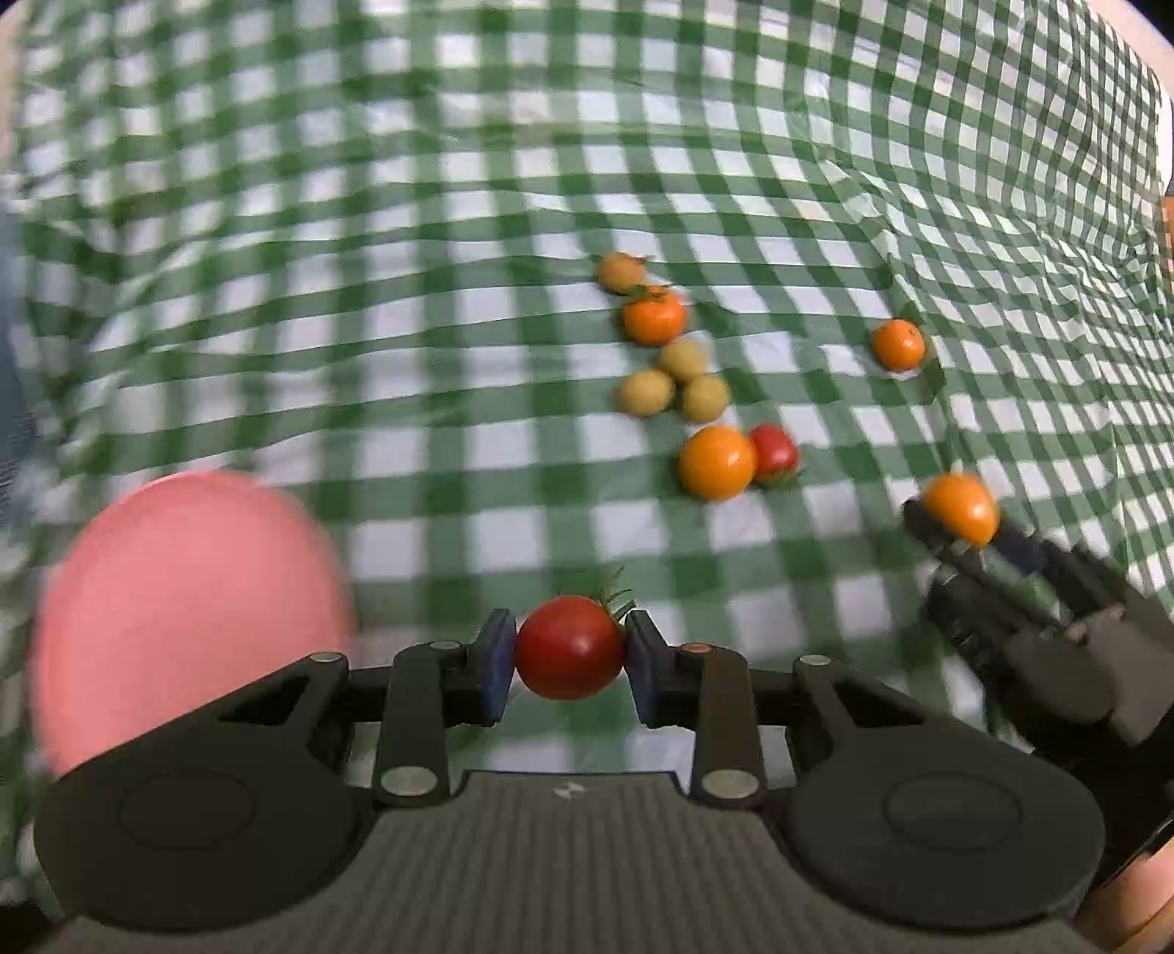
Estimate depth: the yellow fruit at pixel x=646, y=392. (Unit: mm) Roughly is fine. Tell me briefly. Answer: The depth is 299mm.
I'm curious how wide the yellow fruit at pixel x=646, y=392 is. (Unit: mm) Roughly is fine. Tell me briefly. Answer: Maybe 33mm.
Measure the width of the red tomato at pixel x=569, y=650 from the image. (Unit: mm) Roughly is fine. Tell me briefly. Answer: About 28mm across.
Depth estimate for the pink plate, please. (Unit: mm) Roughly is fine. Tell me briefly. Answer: The pink plate sits about 233mm away.
